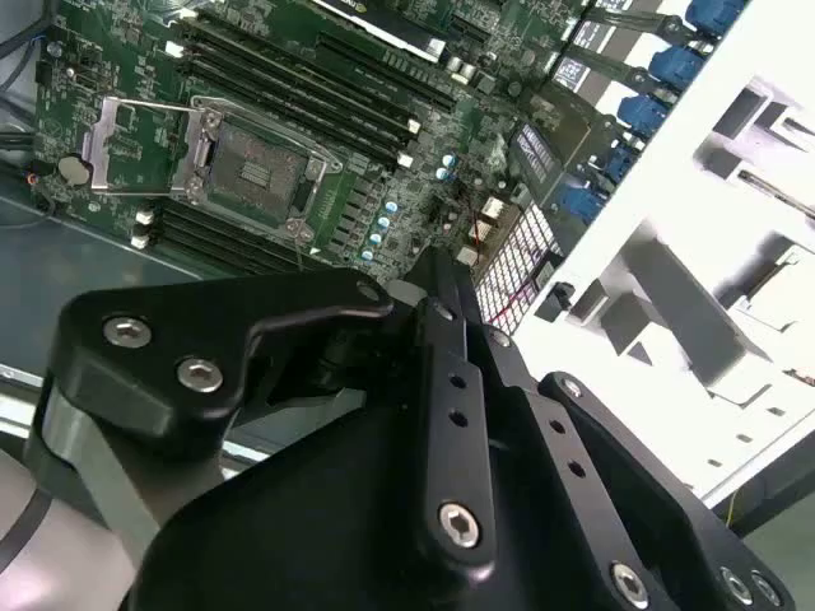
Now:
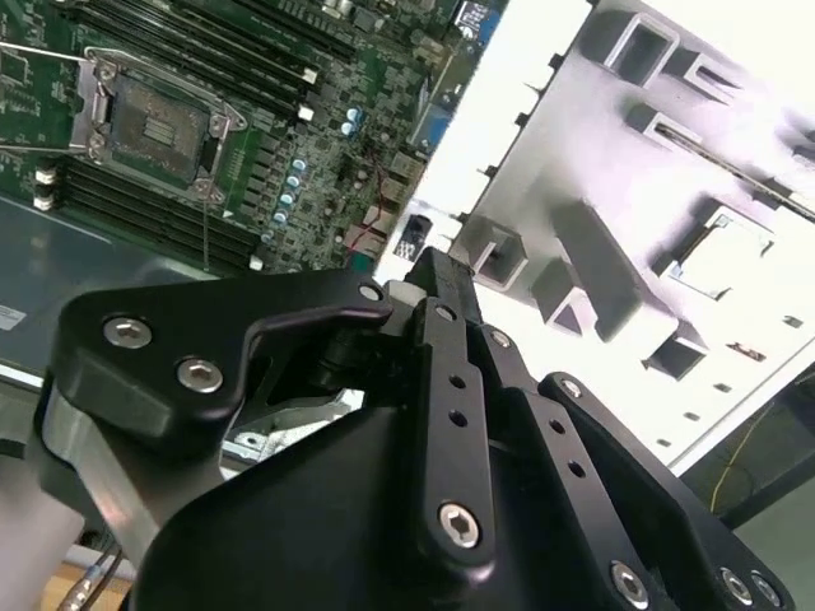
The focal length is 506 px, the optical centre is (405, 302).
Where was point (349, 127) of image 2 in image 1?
[444, 172]
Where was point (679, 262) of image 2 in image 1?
[748, 297]
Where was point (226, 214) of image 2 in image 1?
[313, 251]
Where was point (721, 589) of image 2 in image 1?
on the gripper
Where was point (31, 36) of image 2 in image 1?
[141, 86]
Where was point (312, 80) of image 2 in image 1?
[415, 130]
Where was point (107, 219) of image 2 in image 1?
[196, 255]
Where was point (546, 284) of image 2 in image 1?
[618, 316]
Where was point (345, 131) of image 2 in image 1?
[439, 176]
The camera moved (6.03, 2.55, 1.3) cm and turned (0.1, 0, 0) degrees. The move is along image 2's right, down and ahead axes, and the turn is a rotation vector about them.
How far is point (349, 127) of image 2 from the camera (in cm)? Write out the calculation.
Same point in image 1: (444, 172)
Lens distortion: small
Corrected for the turn = (444, 172) rotated by (-0.1, 0, 0) degrees = (444, 173)
Shift in x = 444 − 349 = 95 px
Pixels from centre = 444 − 405 = 39 px
Depth = (focal length × move right − pixels from centre × move ahead) ÷ shift = (506 × 6.03 − 39 × 1.3) ÷ 95 = (3051.18 − 50.7) ÷ 95 = 3000.48 ÷ 95 = 31.6 cm
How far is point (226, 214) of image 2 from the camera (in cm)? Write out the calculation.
Same point in image 1: (313, 251)
Lens distortion: small
Corrected for the turn = (313, 251) rotated by (-0.1, 0, 0) degrees = (313, 252)
Shift in x = 313 − 226 = 87 px
Pixels from centre = 313 − 405 = -92 px
Depth = (focal length × move right − pixels from centre × move ahead) ÷ shift = (506 × 6.03 − (-92) × 1.3) ÷ 87 = (3051.18 − (-119.6)) ÷ 87 = 3170.78 ÷ 87 = 36.4 cm
